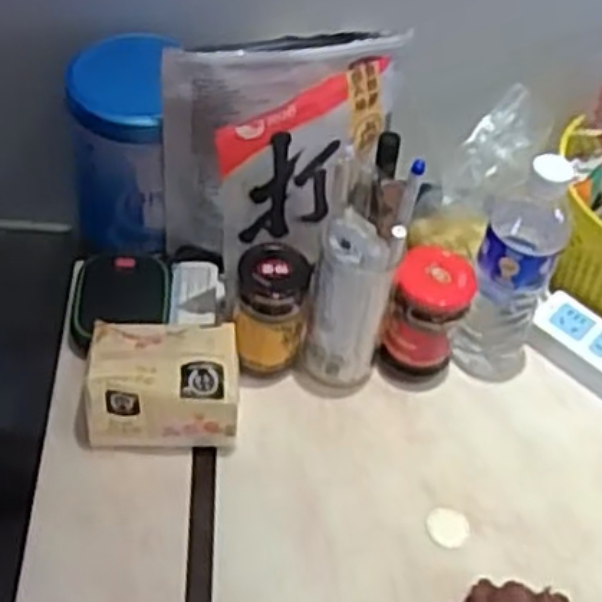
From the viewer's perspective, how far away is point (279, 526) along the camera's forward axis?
79.4 cm

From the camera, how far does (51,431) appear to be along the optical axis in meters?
0.81

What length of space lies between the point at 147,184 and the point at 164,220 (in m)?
0.05

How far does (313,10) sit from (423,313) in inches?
14.33

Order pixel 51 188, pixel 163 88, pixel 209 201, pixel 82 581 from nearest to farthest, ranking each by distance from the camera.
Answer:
pixel 82 581
pixel 163 88
pixel 209 201
pixel 51 188

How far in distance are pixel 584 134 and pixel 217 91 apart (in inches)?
15.38

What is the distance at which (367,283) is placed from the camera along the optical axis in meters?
0.77

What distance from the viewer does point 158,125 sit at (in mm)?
819

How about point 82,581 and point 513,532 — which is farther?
point 513,532

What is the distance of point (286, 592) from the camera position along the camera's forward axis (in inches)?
29.64

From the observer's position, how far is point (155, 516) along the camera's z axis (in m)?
0.79

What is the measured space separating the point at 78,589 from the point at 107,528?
6.1cm

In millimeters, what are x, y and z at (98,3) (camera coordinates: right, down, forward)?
(-204, -299, 931)

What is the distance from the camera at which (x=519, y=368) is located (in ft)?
3.05

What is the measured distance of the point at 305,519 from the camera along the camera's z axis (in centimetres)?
80.4

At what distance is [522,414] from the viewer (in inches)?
35.16

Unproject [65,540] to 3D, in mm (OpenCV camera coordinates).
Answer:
(-183, 185, 754)

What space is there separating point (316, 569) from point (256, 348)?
0.19 meters

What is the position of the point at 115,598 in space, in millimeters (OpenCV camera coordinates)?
(-137, 219, 723)

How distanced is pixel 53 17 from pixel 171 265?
27.9 centimetres

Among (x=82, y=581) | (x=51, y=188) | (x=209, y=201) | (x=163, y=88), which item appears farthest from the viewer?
(x=51, y=188)

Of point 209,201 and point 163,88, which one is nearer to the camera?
point 163,88

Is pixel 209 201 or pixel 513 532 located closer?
pixel 513 532
